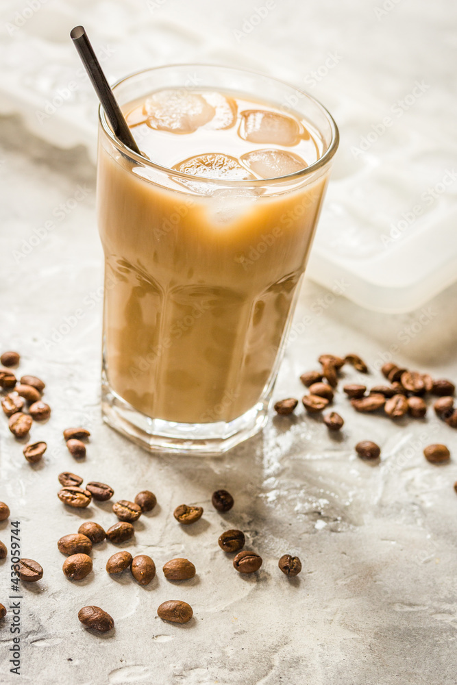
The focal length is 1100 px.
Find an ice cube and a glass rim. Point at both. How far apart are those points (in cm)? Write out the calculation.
Ice cube: at (177, 111), depth ~ 41.8 cm
Glass rim: at (225, 181), depth ~ 37.6 cm
Offset across the image ~ 3.8 cm
Depth offset = 41.8 - 37.6 = 4.2 cm
Total distance = sqrt(offset across the image**2 + depth offset**2) = sqrt(3.8**2 + 4.2**2) = 5.7 cm
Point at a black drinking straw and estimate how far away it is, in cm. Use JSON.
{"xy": [103, 88], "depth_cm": 37.9}
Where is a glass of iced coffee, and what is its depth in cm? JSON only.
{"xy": [204, 248], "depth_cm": 39.3}
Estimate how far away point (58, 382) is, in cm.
47.9
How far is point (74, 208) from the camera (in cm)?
59.0
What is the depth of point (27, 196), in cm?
58.7
